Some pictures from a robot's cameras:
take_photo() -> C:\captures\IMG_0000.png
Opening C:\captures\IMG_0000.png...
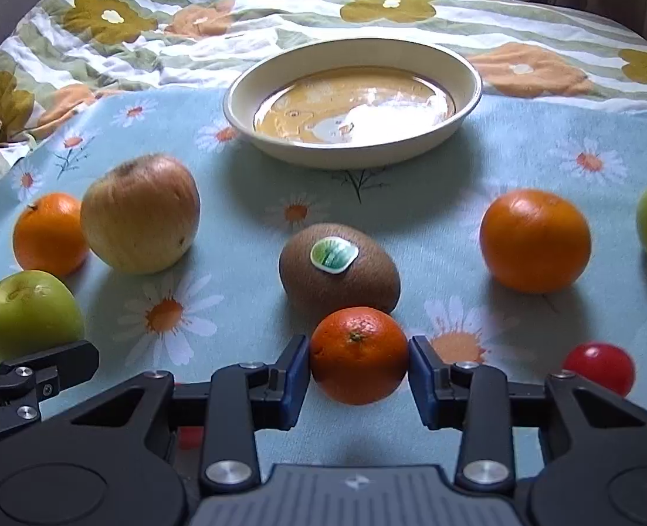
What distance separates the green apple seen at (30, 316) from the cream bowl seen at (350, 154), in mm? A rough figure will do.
197
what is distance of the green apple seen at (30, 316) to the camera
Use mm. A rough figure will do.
155
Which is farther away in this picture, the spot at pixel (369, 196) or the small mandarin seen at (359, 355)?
spot at pixel (369, 196)
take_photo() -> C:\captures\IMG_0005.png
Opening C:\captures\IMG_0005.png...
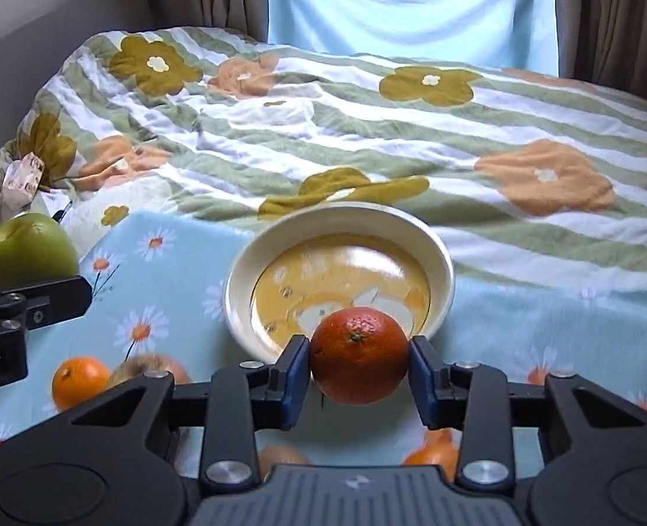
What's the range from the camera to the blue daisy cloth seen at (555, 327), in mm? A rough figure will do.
344
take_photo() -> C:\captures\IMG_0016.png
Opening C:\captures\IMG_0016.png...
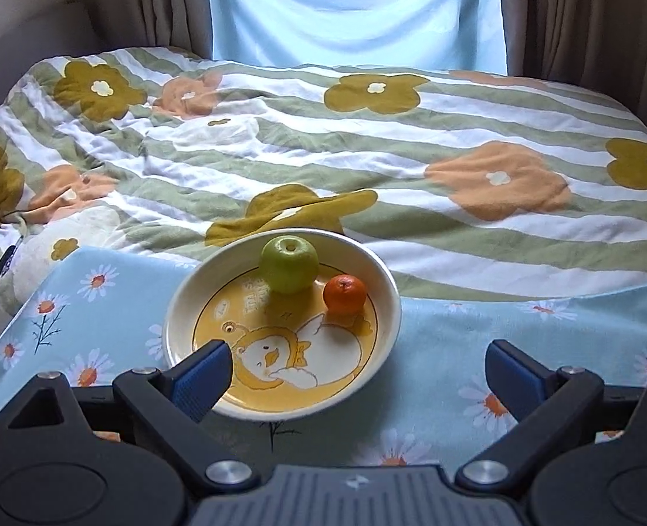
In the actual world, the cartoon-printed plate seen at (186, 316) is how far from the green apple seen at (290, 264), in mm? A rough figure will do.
106
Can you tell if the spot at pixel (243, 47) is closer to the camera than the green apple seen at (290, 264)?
no
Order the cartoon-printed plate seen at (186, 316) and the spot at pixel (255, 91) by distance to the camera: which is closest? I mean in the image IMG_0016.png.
cartoon-printed plate seen at (186, 316)
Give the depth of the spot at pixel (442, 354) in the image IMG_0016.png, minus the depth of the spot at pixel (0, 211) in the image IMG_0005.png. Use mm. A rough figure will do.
-593
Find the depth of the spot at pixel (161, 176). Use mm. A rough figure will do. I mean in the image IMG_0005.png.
949
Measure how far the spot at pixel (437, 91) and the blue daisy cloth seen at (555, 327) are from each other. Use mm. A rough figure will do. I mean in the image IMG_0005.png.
868
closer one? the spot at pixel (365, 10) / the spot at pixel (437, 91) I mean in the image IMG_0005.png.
spot at pixel (437, 91)
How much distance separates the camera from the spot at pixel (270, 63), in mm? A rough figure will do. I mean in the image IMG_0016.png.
1599
